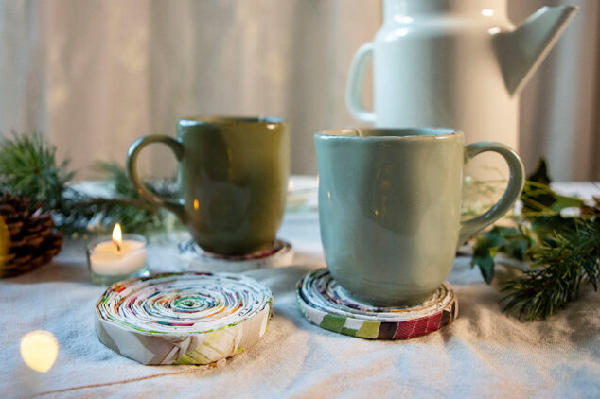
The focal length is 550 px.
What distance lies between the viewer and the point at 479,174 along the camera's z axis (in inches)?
25.7

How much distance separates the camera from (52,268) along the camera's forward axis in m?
0.63

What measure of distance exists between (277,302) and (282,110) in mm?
965

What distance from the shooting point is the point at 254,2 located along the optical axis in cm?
134

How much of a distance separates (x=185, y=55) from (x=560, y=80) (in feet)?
3.06

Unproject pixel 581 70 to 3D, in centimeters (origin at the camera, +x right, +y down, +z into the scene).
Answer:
(67, -31, 127)

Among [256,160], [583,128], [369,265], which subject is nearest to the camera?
[369,265]

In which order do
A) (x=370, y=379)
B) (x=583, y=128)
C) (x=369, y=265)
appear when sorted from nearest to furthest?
(x=370, y=379)
(x=369, y=265)
(x=583, y=128)

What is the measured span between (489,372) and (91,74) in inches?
50.0

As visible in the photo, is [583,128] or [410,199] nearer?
[410,199]

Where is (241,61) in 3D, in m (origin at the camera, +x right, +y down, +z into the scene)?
(-0.14, -0.34, 1.37)

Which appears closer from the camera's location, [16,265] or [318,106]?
[16,265]

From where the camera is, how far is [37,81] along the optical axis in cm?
135

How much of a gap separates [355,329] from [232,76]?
3.50 ft

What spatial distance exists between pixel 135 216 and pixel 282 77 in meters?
0.77

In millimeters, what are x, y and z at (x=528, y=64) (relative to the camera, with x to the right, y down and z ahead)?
(274, -162, 643)

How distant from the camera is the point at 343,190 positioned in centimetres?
45

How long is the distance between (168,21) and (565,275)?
119 centimetres

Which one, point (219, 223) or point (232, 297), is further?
point (219, 223)

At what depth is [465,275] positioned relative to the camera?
59cm

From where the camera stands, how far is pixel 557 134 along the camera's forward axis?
51.7 inches

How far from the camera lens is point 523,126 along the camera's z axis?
1360 millimetres

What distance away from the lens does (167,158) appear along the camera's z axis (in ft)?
4.87
